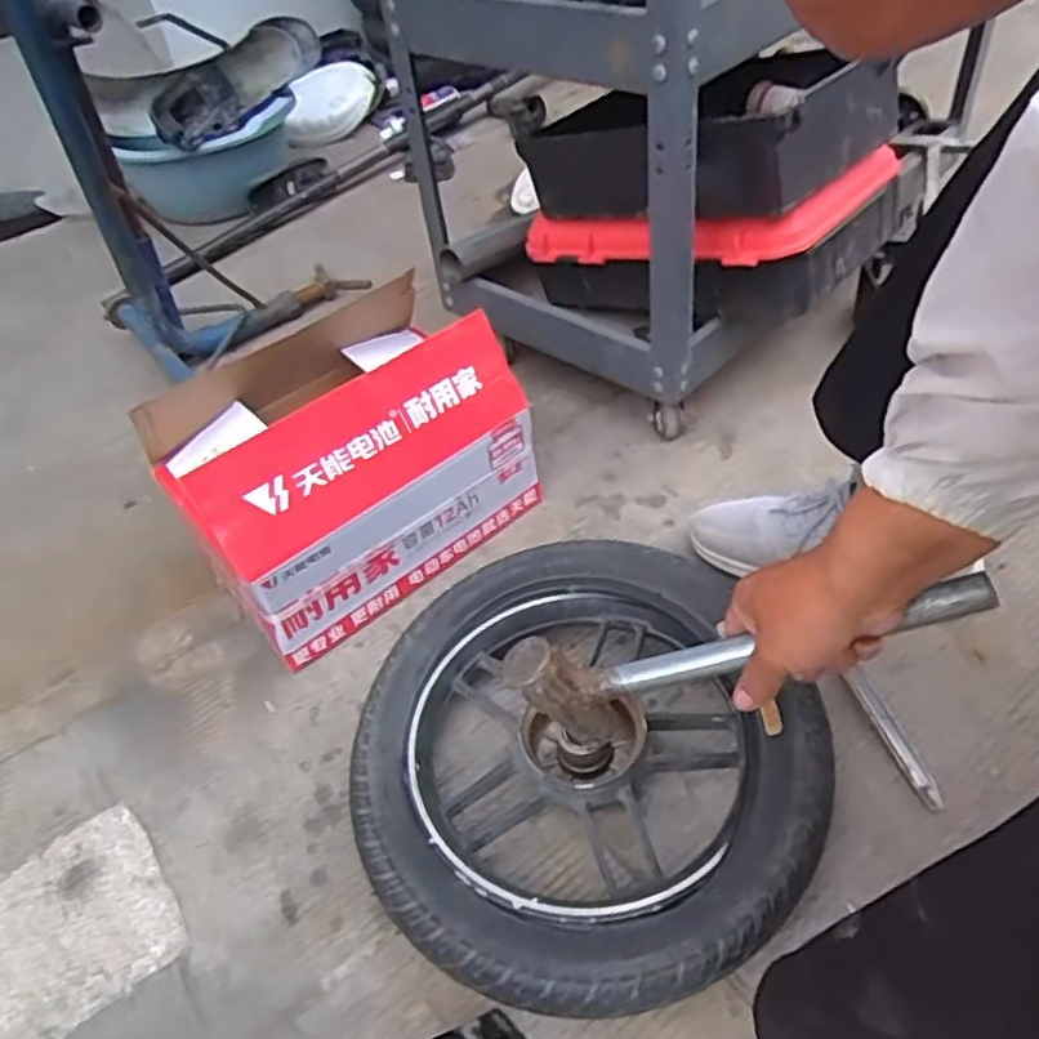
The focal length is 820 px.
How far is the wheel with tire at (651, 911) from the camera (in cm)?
63.1
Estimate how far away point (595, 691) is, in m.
0.516
